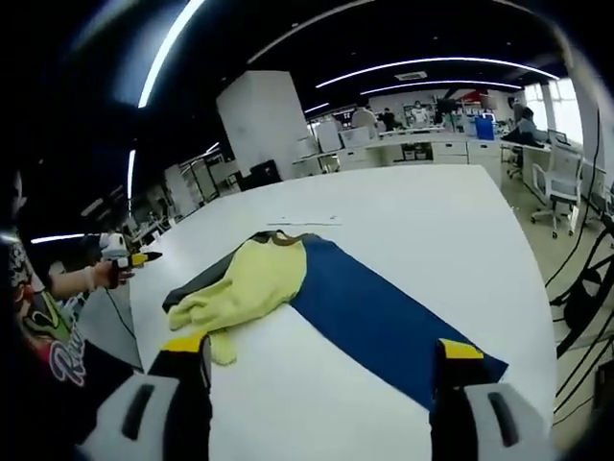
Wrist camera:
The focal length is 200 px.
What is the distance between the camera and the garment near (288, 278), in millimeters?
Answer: 361 mm
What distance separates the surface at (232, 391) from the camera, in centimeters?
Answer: 19.3 cm
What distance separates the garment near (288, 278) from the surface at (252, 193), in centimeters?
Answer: 115.8 cm
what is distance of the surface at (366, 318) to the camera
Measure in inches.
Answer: 9.7 in
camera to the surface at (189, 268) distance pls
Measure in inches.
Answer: 22.6 in
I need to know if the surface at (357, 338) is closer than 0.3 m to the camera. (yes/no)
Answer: yes
